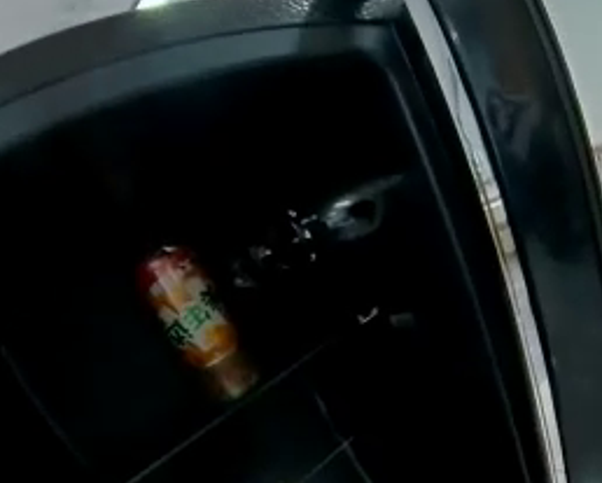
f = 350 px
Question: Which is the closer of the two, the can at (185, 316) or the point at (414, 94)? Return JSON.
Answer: {"value": "point at (414, 94)"}

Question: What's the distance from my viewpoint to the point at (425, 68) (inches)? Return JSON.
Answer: {"value_in": 6.2}

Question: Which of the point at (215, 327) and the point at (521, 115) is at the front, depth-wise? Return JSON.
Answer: {"value": "point at (521, 115)"}

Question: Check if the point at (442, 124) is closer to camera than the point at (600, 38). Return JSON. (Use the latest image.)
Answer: {"value": true}

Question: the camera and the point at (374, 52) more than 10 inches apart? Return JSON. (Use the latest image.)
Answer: {"value": false}

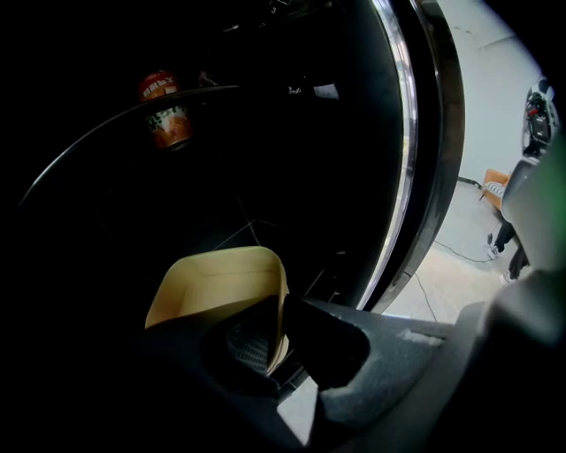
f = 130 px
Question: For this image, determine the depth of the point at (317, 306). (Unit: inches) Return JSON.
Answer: {"value_in": 3.1}

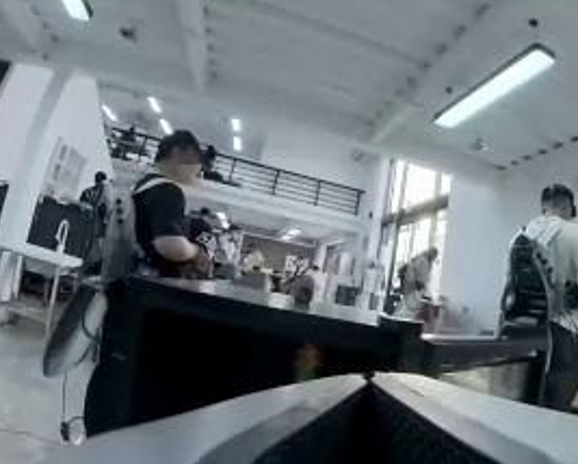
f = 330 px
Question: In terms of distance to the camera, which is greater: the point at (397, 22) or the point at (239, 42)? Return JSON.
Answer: {"value": "point at (239, 42)"}

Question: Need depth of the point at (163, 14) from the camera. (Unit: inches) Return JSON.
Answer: {"value_in": 97.3}

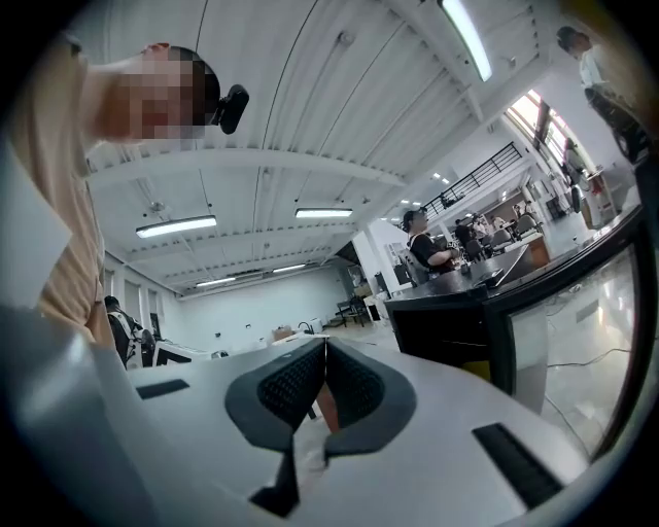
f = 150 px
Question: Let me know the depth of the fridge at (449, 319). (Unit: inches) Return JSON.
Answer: {"value_in": 16.3}

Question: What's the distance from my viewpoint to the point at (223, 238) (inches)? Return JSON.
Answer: {"value_in": 113.7}

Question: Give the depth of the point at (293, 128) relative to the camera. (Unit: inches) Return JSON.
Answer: {"value_in": 55.2}

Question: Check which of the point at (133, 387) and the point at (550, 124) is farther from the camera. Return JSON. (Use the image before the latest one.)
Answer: {"value": "point at (550, 124)"}

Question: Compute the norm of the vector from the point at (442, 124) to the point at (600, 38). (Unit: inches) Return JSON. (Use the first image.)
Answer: {"value_in": 128.0}

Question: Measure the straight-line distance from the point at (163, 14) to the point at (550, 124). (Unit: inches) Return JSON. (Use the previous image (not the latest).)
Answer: {"value_in": 146.9}

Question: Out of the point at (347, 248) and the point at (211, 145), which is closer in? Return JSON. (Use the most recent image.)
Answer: {"value": "point at (211, 145)"}

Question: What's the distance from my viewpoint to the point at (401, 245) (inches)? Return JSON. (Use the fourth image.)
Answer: {"value_in": 209.5}

